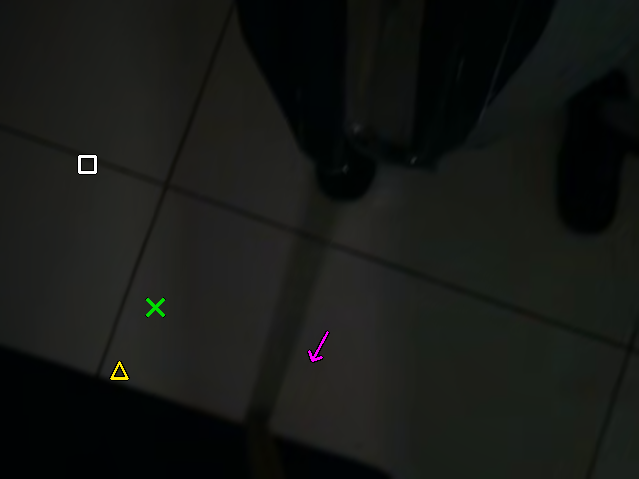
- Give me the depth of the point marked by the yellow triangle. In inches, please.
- I'd say 26 inches.
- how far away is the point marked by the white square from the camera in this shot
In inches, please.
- 25 inches, roughly.
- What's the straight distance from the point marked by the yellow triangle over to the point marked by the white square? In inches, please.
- Approximately 10 inches.
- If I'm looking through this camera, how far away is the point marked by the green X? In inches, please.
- Close to 26 inches.
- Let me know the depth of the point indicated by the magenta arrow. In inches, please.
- Somewhere near 26 inches.
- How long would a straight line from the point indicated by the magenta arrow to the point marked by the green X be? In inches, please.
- Just about 8 inches.
